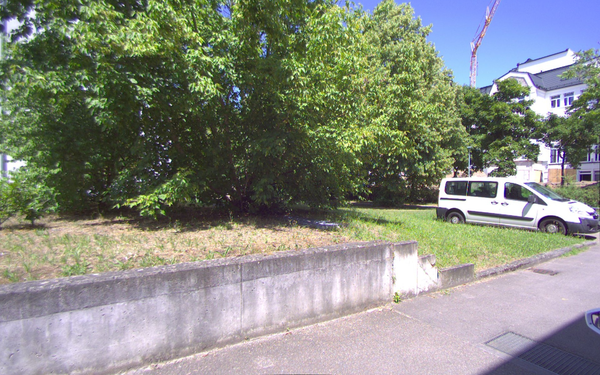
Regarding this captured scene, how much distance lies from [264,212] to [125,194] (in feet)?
9.83

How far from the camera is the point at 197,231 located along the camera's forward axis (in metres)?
4.72

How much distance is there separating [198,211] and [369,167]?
15.6 meters

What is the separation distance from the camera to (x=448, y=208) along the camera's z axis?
12.3 m

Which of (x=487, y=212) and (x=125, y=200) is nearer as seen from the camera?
(x=125, y=200)

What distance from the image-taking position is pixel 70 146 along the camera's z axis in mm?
6149

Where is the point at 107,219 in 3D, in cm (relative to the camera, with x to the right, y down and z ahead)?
(-362, 54, 573)

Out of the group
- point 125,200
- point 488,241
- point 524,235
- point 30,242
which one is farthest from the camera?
point 524,235

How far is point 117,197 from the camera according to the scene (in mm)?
5409

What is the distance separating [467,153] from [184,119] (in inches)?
923

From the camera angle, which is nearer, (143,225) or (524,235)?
(143,225)

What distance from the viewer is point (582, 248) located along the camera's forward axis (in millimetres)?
7818

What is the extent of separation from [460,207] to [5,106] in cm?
1334

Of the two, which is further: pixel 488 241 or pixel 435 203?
pixel 435 203

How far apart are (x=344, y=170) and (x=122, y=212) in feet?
17.0

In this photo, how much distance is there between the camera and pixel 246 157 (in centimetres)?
581

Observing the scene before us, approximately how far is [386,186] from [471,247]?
13.4 metres

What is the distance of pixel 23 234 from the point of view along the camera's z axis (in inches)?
168

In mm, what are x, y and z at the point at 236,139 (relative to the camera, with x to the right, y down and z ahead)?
(-1341, -991, 6285)

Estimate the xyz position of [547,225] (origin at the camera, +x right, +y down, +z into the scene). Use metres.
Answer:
(7.69, 1.08, 9.62)

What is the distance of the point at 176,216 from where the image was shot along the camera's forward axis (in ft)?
20.6

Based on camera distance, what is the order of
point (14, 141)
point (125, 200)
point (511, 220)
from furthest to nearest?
point (511, 220) > point (14, 141) > point (125, 200)

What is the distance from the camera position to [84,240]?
3.84 metres
